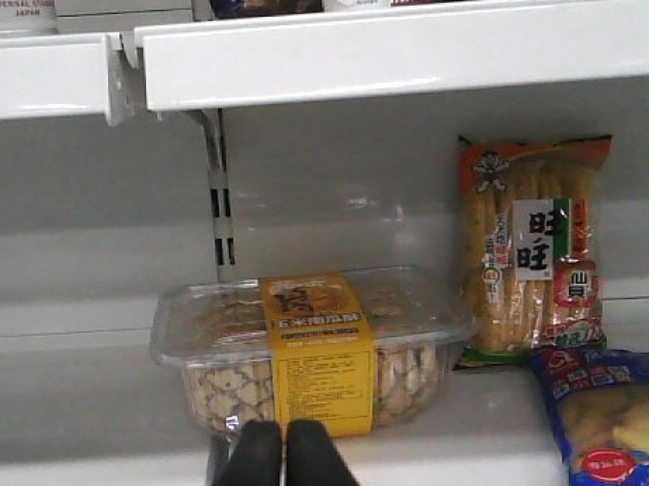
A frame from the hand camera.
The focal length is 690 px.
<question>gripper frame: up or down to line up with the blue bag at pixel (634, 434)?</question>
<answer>down</answer>
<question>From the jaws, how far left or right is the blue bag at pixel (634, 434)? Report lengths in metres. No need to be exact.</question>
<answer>right 0.22 metres</answer>
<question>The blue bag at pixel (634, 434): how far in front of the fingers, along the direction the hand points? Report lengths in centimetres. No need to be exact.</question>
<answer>about 28 centimetres</answer>
